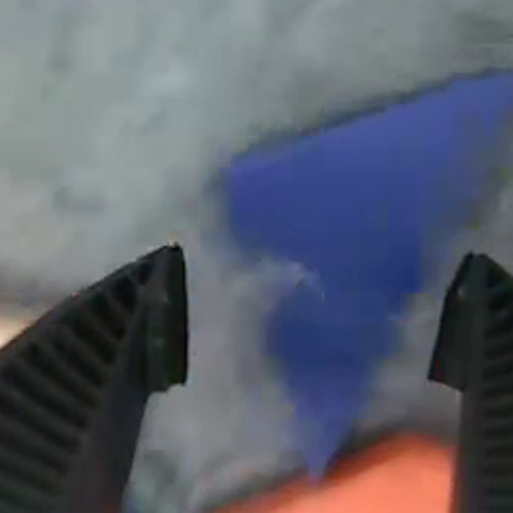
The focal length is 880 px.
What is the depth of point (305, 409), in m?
0.134
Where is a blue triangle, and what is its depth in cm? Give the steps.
Position in the image: (378, 183)
Opposite edges: (229, 166), (430, 278)
Span in the image = √((430 - 229)² + (278 - 166)²) = 230 px
Real span ≈ 3.6 cm
Depth = focal length · real span / span in the image = 880 · 3.6 / 230 = 13.8 cm
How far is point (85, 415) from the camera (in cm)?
9.6
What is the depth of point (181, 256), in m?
0.133
